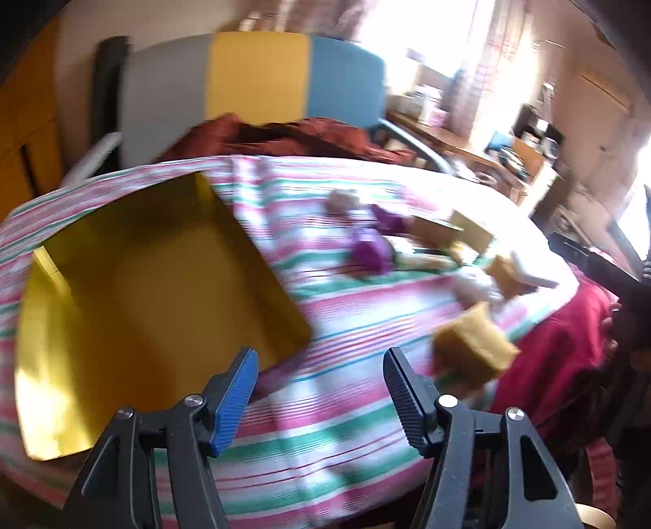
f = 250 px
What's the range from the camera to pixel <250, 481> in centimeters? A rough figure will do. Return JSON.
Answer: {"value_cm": 14}
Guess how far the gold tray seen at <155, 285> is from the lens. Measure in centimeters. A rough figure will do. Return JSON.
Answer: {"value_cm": 23}
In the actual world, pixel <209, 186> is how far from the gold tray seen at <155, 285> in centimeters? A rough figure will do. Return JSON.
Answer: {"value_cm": 14}
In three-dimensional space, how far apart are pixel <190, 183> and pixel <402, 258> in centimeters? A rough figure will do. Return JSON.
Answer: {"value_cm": 29}
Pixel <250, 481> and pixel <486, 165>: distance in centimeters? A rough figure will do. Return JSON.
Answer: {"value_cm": 160}
